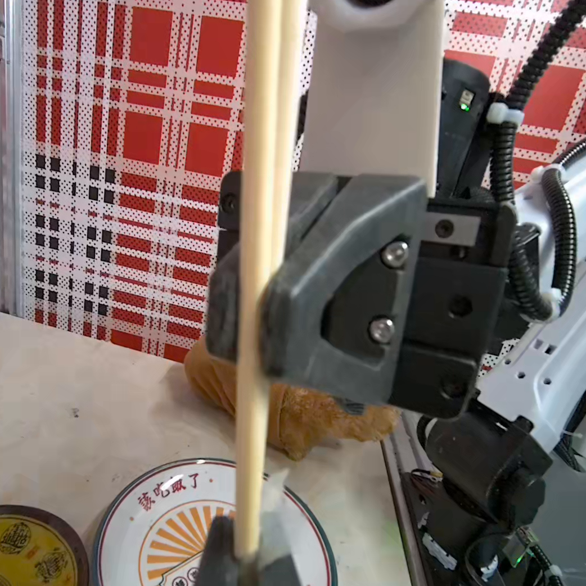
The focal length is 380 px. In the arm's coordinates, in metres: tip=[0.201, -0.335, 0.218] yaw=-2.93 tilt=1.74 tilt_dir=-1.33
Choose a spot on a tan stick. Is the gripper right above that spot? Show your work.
Tan stick: at (264, 183)
Going straight down, the gripper lands at: (243, 536)
Offset right in the image ≈ -0.011 m, ignoring height (the point only appears right of the landing spot because of the viewpoint)
Offset up in the image ≈ -0.018 m, ignoring height (the point only appears above the landing spot because of the viewpoint)
Image right, in the arm's axes = (cos(yaw), sin(yaw)) = (cos(-2.93), sin(-2.93)) = (-0.978, -0.210)
Image up, in the arm's axes = (-sin(yaw), cos(yaw)) = (0.210, -0.978)
Move = offset right × image right + offset up × image up = -0.011 × (-0.978, -0.210) + (-0.018) × (0.210, -0.978) = (0.007, 0.020) m
Target = tip + move = (0.201, -0.335) + (0.007, 0.020) = (0.208, -0.315) m
Length of the move = √(0.007² + 0.020²) = 0.021 m
Lined up (within 0.02 m)? 0.021 ≥ 0.02, so no
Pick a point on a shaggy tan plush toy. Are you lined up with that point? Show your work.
Shaggy tan plush toy: at (310, 417)
Going straight down, the gripper lands at: (243, 536)
Offset right in the image ≈ 0.104 m
Offset up in the image ≈ 0.314 m
Image right, in the arm's axes = (cos(yaw), sin(yaw)) = (cos(-2.93), sin(-2.93)) = (-0.978, -0.210)
Image up, in the arm's axes = (-sin(yaw), cos(yaw)) = (0.210, -0.978)
Move = offset right × image right + offset up × image up = 0.104 × (-0.978, -0.210) + 0.314 × (0.210, -0.978) = (-0.036, -0.329) m
Target = tip + move = (0.201, -0.335) + (-0.036, -0.329) = (0.165, -0.664) m
Length of the move = √((-0.036)² + (-0.329)²) = 0.331 m
Lined up (within 0.02 m)? 0.331 ≥ 0.02, so no
